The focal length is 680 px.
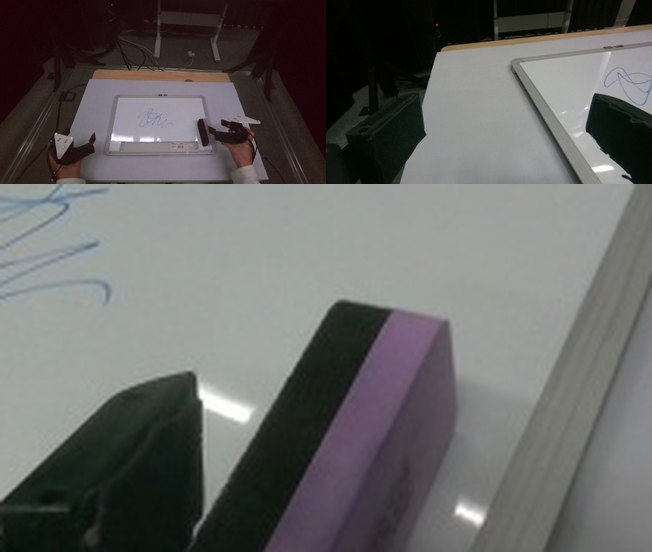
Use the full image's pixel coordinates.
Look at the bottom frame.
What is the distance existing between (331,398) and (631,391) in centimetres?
10.8

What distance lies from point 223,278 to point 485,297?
96 millimetres

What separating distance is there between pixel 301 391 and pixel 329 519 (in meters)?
0.032

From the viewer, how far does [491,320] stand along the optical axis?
0.223 metres

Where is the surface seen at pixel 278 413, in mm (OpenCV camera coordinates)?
(-10, 10, 150)

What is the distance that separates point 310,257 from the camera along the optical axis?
10.04 inches

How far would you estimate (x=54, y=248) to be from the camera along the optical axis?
0.928ft

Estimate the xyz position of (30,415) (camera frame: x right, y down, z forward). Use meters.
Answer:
(-0.098, 0.016, 0.232)

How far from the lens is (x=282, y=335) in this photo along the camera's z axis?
234 mm

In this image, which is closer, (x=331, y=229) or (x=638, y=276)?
(x=638, y=276)

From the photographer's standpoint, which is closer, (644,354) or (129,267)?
(644,354)

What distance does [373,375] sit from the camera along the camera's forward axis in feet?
0.499

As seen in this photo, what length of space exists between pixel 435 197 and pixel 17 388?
0.168m

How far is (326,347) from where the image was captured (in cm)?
15.9

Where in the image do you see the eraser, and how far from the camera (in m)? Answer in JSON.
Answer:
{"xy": [335, 521], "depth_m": 0.132}

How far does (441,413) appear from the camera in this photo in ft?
0.588

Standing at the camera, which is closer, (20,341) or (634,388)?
(634,388)

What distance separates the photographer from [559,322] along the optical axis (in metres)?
0.217
